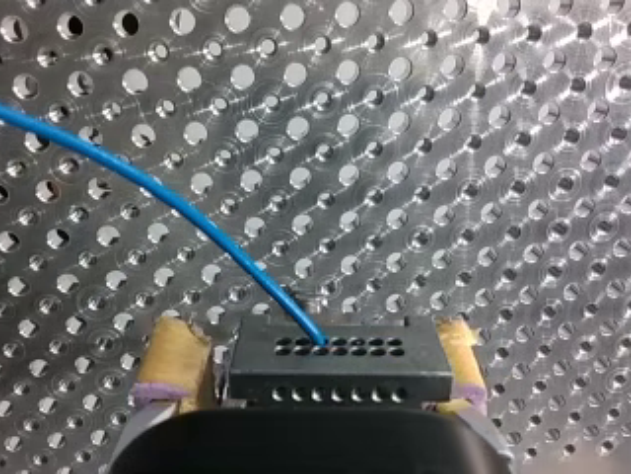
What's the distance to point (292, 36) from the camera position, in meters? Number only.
0.222
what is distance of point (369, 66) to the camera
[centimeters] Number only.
22.7
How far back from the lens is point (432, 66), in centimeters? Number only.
23.0
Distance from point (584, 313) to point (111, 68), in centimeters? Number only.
22.7
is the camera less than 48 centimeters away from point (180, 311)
Yes
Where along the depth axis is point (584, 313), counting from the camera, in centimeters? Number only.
27.3
